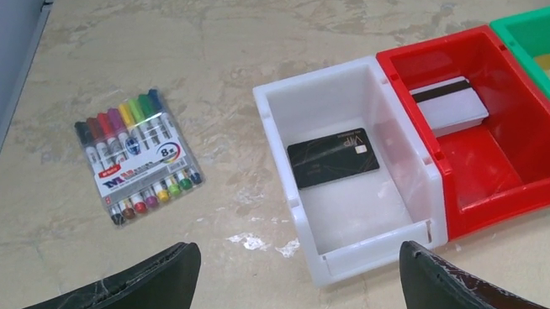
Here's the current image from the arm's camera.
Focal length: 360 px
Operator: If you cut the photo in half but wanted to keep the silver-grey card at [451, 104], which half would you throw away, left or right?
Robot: Left
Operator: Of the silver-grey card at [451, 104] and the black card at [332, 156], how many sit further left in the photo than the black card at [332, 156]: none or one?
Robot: None
